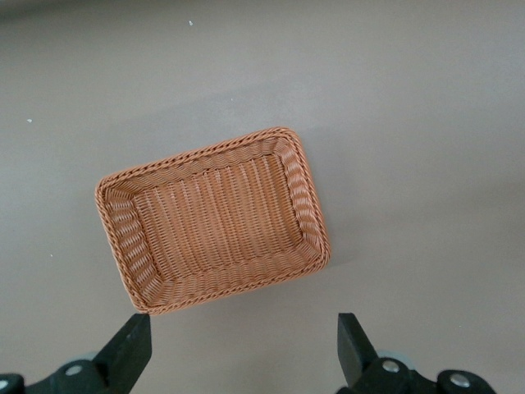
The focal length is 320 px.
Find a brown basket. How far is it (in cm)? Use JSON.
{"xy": [217, 221], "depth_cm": 56.6}
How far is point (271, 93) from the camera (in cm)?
54.8
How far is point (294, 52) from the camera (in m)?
0.54
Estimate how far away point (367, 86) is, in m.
0.55
